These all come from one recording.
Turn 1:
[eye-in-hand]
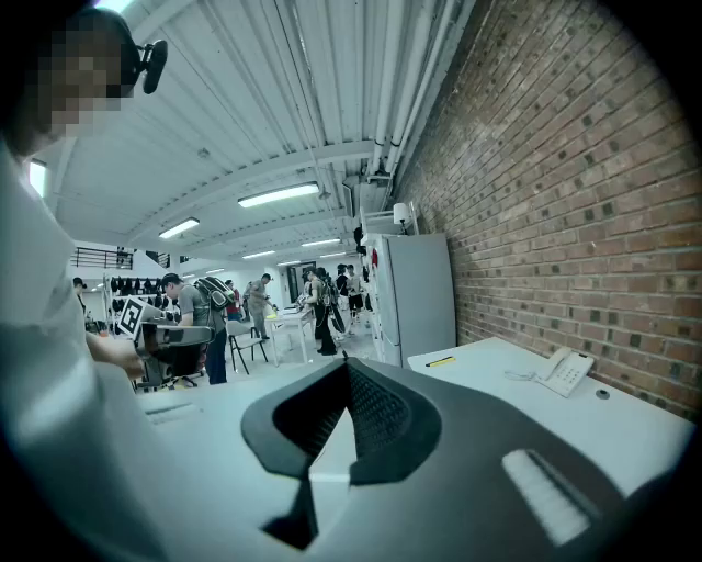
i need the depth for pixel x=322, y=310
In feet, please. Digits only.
8.5
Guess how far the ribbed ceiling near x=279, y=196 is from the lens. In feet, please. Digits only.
6.7
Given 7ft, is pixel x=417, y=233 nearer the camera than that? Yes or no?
Yes
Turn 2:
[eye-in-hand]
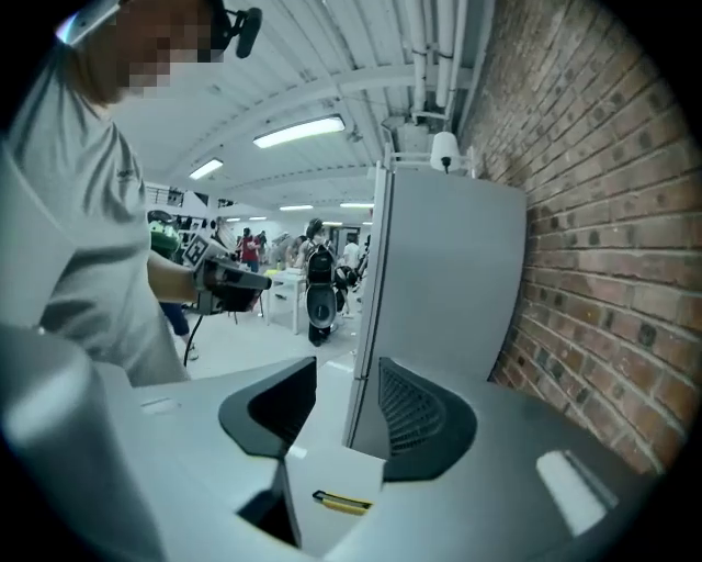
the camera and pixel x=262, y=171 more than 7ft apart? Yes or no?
Yes
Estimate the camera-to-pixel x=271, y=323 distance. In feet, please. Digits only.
7.8
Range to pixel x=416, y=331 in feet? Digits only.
1.8
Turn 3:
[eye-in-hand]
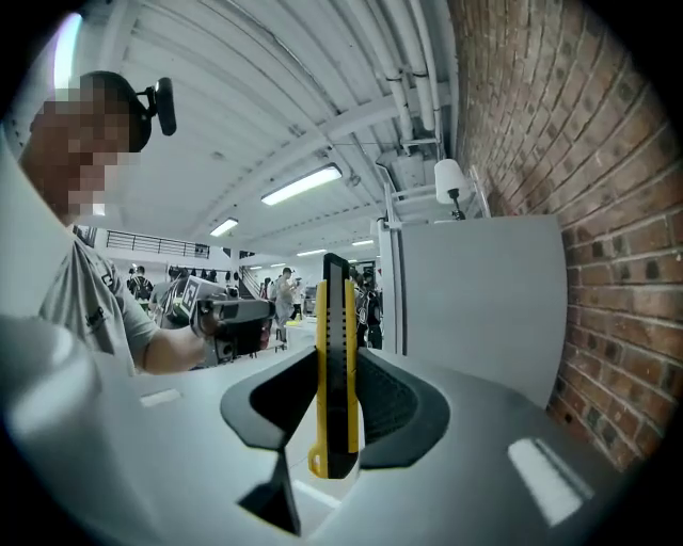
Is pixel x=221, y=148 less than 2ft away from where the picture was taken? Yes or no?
No
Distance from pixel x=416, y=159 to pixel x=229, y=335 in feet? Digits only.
6.3
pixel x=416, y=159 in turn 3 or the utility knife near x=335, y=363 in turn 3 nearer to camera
utility knife near x=335, y=363 in turn 3
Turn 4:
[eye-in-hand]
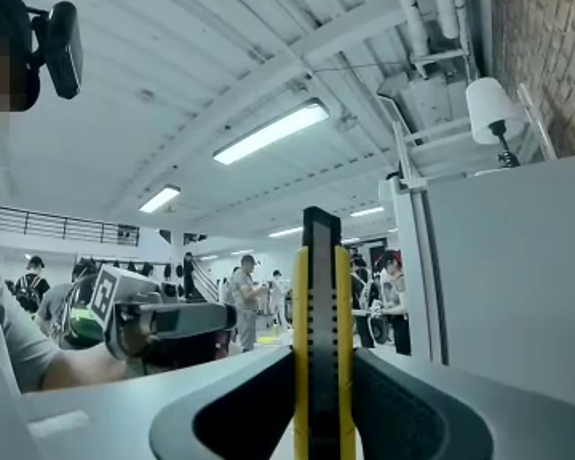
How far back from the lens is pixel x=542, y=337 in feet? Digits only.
0.7
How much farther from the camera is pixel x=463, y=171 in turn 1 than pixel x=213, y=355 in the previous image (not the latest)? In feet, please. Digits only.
2.2
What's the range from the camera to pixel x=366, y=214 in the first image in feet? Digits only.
5.8
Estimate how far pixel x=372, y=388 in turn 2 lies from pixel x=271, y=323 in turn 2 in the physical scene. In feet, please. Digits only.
7.2
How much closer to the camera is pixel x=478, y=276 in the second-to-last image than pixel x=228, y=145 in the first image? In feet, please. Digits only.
3.2
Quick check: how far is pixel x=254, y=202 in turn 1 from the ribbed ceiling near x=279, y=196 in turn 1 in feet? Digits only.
1.3
